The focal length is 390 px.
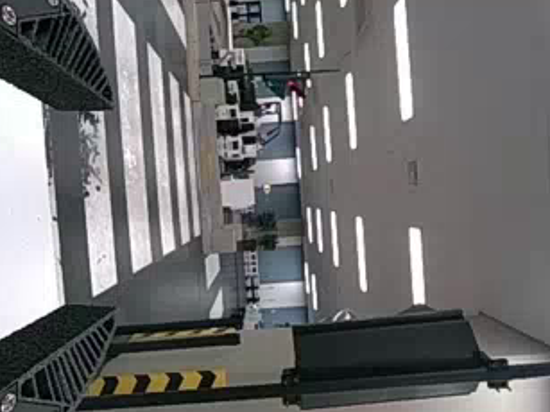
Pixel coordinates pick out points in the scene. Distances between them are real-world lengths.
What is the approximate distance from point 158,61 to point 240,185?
4.766 metres

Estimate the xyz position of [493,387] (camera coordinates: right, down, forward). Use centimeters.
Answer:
(81.8, 68.4, 148.9)

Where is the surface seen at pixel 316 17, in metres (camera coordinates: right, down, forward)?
(0.946, -4.411, 9.092)

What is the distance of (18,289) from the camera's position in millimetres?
501

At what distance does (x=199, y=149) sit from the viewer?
6930 millimetres

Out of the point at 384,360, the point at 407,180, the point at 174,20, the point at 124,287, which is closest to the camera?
the point at 384,360

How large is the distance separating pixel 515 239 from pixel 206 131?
18.753 ft

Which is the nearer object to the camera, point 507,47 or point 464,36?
point 507,47

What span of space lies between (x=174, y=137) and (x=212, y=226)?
230.6 centimetres

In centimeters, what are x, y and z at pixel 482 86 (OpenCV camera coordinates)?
(147.7, -85.1, 283.1)

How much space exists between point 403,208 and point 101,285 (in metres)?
3.371

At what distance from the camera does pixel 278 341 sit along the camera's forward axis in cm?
274.8

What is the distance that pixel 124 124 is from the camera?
123.38 inches

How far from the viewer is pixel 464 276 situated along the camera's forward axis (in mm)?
3241

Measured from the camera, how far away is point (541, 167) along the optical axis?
90.42 inches

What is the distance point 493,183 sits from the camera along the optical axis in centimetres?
277.1

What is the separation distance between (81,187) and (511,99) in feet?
8.974

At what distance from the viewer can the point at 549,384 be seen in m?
2.244

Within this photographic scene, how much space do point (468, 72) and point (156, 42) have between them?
325.1 cm

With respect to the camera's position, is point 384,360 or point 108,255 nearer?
point 384,360

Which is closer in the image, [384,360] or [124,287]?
[384,360]

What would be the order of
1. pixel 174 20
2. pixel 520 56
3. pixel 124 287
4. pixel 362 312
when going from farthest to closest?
1. pixel 362 312
2. pixel 174 20
3. pixel 124 287
4. pixel 520 56

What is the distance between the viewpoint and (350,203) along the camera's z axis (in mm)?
7305
